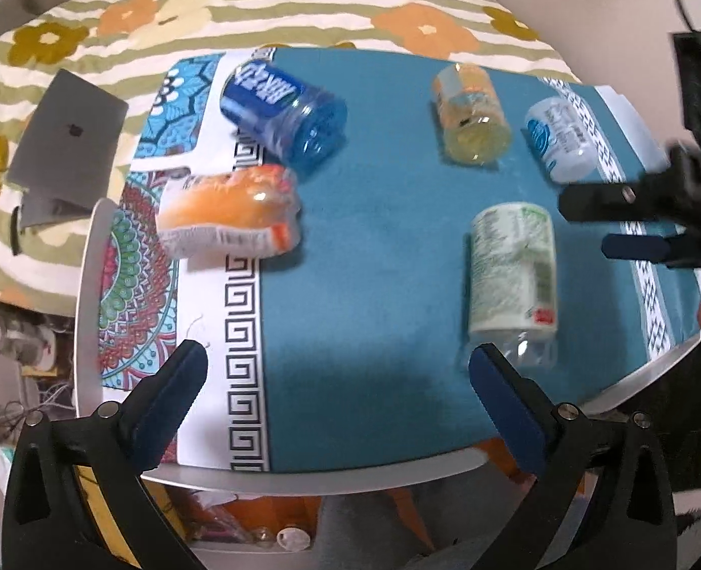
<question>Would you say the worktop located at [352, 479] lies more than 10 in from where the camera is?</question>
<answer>No.</answer>
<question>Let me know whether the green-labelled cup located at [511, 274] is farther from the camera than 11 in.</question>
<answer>No.</answer>
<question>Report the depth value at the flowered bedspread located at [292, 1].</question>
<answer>21.6 in.</answer>
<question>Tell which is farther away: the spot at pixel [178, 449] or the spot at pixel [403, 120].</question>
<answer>The spot at pixel [403, 120].</answer>
